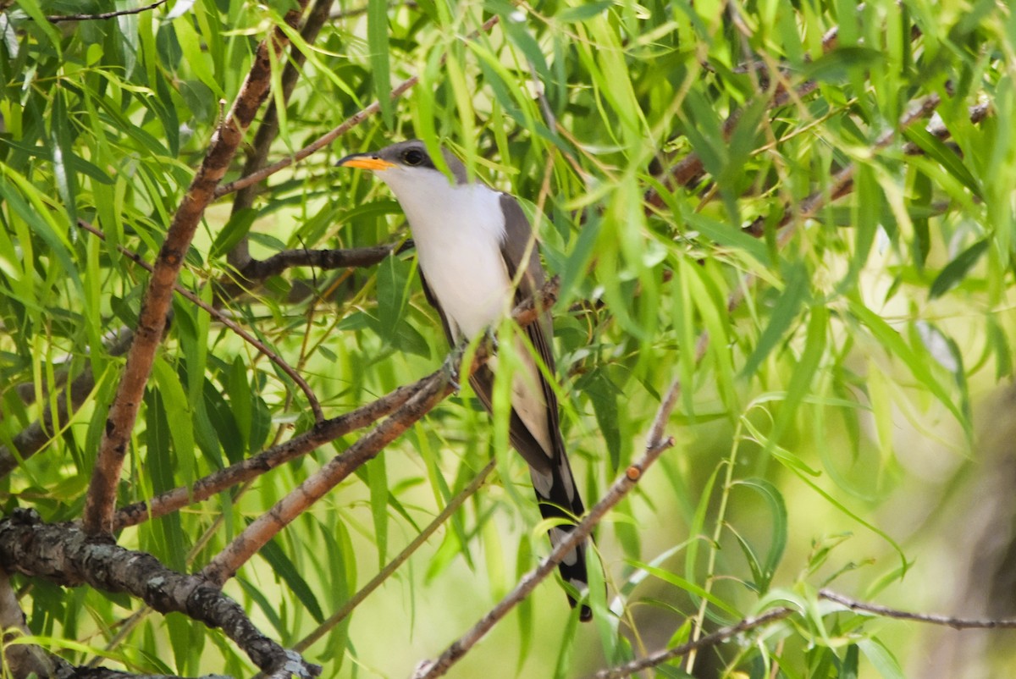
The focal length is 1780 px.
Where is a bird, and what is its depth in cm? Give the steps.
Position in the image: (478, 298)
Edge pixels: (417, 140), (588, 619)
Size in the image = √((588 − 417)² + (619 − 140)²) = 509 px
Physical size ≈ 28.6 cm
Distance = focal length × physical size / size in the image = 1780 × 28.6 / 509 = 100.0 cm
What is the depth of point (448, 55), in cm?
59.7
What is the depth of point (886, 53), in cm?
61.1
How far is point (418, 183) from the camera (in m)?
0.964
